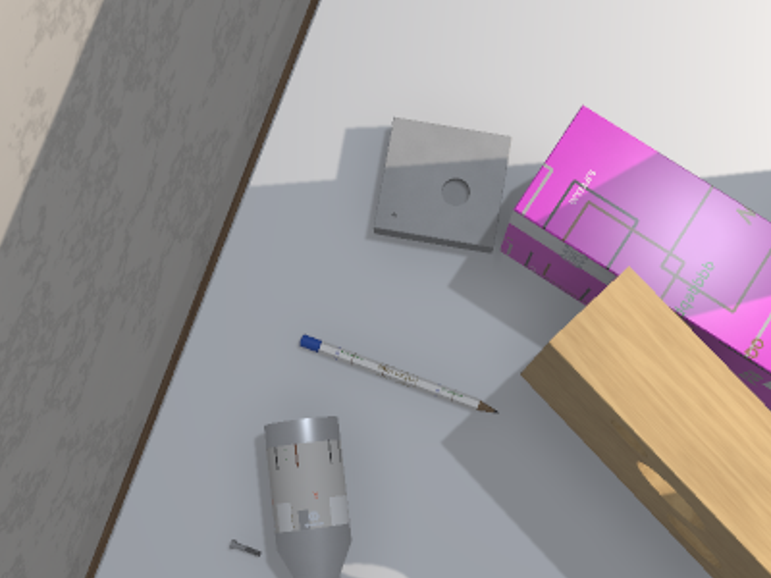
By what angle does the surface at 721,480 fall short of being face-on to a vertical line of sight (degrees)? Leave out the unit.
0

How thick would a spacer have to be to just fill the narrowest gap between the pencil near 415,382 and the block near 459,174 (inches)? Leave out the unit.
3.2

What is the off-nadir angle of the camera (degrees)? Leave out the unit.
10

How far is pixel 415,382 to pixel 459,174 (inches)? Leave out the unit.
5.6

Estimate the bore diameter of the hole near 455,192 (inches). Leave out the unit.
0.8

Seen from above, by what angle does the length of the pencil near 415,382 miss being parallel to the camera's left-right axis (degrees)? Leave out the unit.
21

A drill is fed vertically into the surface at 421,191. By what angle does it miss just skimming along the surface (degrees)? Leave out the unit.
90

